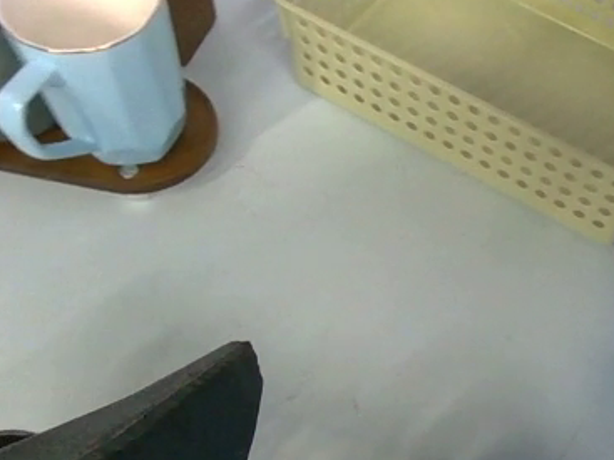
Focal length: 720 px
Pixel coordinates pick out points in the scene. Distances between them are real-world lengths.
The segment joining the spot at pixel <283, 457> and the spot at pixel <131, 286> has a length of 15 cm.
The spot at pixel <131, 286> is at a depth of 48 cm.
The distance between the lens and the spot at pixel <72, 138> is 47 cm.
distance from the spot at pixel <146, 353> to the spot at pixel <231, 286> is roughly 6 cm
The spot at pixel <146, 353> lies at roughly 46 cm from the camera.
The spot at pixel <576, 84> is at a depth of 56 cm.
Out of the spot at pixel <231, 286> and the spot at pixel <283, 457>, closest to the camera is the spot at pixel <283, 457>.
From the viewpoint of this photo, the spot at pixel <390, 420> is 42 cm away.
